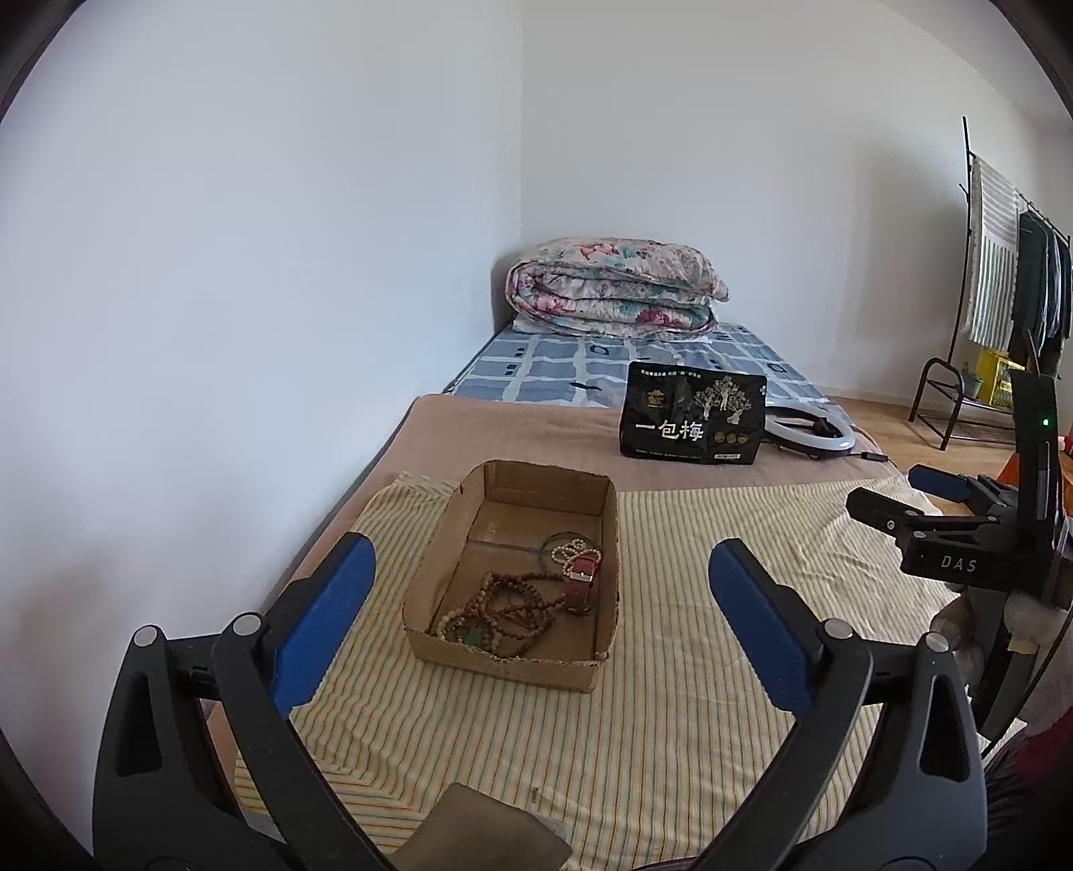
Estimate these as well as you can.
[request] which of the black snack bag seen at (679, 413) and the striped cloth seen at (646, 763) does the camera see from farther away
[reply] The black snack bag
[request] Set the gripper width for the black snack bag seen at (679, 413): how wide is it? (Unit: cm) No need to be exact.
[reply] About 15 cm
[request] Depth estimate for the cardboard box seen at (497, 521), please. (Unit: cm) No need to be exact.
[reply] About 49 cm
